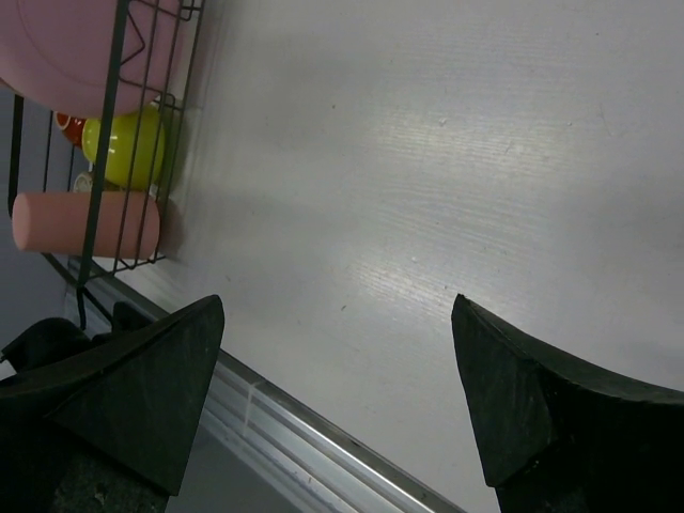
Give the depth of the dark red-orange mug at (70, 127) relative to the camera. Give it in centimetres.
52.7
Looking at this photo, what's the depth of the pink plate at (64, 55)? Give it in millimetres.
392
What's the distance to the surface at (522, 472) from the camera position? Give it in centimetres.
8.6
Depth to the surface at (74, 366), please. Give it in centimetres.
8.4
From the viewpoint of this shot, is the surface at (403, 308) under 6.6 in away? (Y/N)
N
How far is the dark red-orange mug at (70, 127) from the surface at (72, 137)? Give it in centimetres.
1.2
